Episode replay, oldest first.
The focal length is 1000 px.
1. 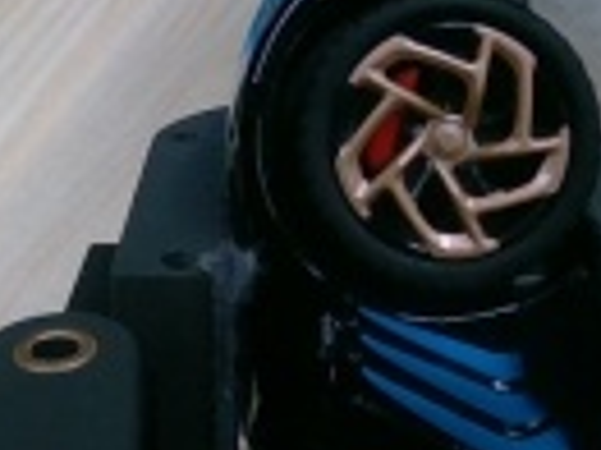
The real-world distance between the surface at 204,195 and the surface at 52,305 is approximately 12.7 centimeters.
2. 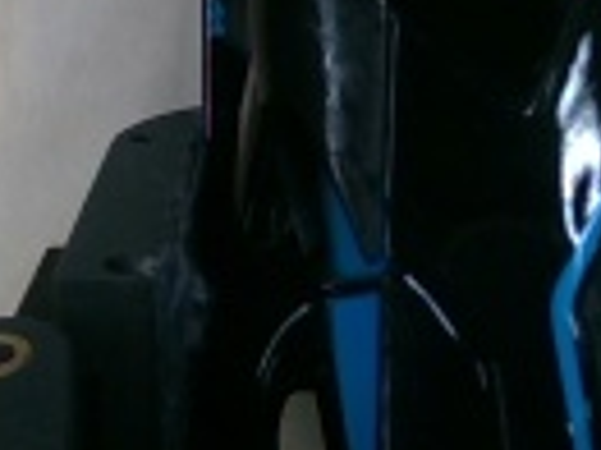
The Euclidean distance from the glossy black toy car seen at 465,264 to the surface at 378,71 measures 1.5 centimeters.
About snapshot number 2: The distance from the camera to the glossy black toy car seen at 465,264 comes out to 6.9 centimeters.
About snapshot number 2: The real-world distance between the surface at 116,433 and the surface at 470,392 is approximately 2.6 centimeters.
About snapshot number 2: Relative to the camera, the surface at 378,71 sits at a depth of 6.9 centimeters.
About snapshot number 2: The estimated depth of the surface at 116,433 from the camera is 7.4 centimeters.
